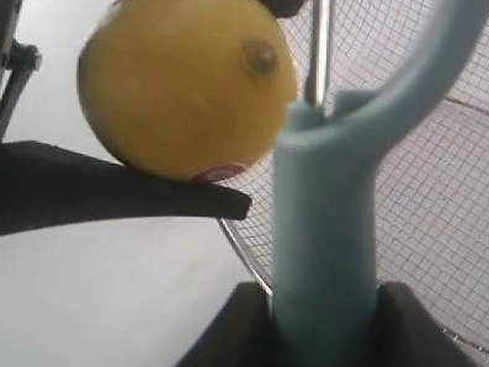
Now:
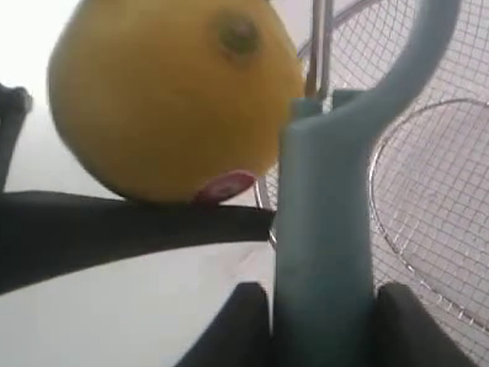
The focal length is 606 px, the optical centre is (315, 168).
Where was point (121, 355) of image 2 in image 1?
[39, 294]
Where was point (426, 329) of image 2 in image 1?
on the gripper
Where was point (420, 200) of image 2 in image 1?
hidden
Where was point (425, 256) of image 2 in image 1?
hidden
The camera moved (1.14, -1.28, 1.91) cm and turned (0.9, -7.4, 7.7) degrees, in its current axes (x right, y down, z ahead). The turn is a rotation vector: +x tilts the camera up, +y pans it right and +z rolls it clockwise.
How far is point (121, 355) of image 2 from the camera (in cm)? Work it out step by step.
Same point in image 1: (39, 294)
Lens distortion: small
Corrected for the turn = (39, 294) rotated by (-0.9, 7.4, -7.7) degrees = (146, 327)
Shift in y = 327 − 355 = -28 px
Pixels from centre = 327 − 168 = 159 px
Depth = (focal length × move down − pixels from centre × move ahead) ÷ shift = (606 × (-1.28) − 159 × 1.91) ÷ (-28) = (-775.68 − 303.69) ÷ (-28) = -1079.37 ÷ (-28) = 38.5 cm
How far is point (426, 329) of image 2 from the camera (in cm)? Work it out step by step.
Same point in image 1: it moves with the camera, so can't triangulate
Depth ≈ 9.7 cm
